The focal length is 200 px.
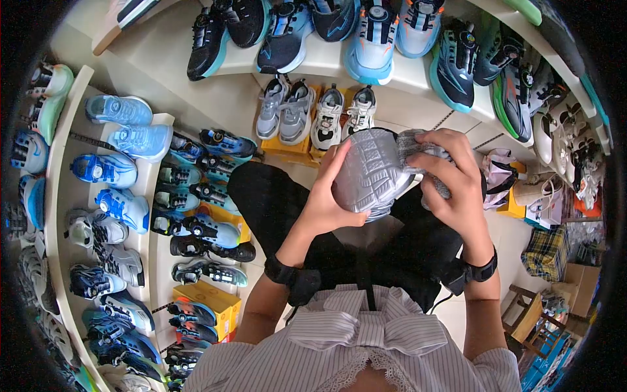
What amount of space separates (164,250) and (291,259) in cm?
77.0

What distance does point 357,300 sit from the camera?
0.266m

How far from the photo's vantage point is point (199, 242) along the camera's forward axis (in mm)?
840

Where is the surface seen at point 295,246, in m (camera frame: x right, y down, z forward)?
(-0.024, 0.067, 0.288)

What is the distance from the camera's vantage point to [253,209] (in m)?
0.483

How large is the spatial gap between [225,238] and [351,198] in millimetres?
576

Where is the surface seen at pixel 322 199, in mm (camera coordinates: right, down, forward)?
(14, -1, 269)

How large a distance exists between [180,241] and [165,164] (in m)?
0.361

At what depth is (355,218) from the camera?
0.835 ft

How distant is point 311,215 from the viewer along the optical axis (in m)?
0.275

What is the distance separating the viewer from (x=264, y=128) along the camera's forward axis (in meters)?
0.704

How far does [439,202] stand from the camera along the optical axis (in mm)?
177

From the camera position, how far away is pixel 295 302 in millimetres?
292

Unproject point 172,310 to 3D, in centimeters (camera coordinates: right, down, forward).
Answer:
(-63.6, 50.1, 64.5)

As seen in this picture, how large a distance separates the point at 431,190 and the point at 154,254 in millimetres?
972

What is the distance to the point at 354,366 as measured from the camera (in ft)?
0.477
